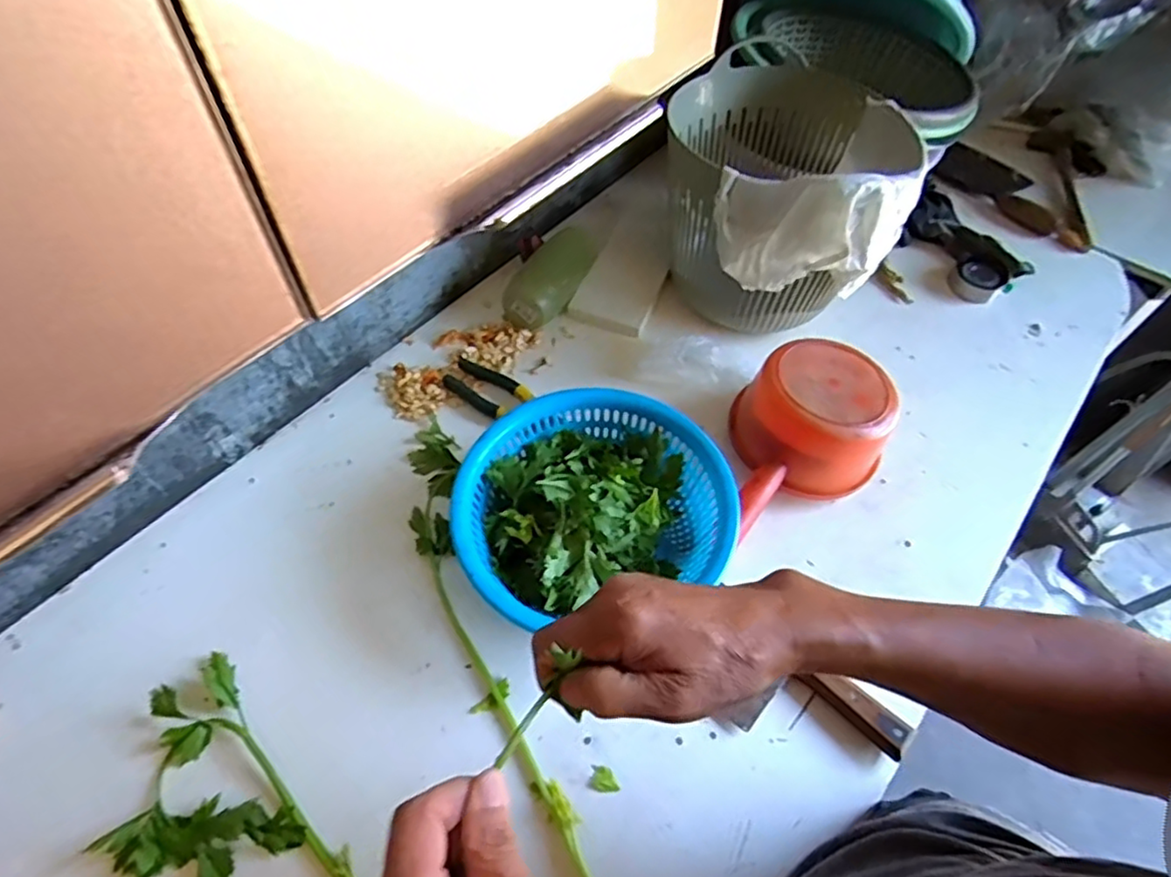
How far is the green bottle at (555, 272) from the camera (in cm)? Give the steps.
Edges: (588, 233), (512, 325)
Physical size ≈ 15.4 cm
Size in pixels = √((588 - 512)² + (325 - 233)²) = 119 px
Focal length ≈ 660 px
Depth = focal length × physical size / size in pixels = 660 × 15.4 / 119 = 85.4 cm
